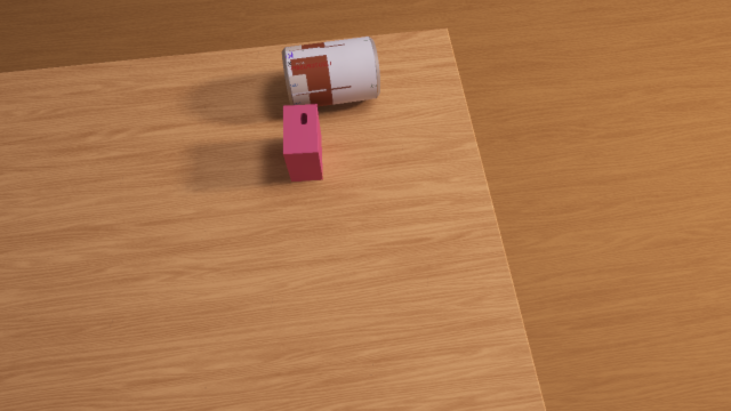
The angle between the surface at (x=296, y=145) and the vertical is 90 deg.
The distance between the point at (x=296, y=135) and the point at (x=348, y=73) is 10 cm.
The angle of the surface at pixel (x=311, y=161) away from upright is 0 deg.
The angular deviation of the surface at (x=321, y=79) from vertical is 43 deg.
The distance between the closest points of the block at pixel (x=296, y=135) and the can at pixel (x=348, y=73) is 2 cm.
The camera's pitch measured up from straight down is 23 deg.
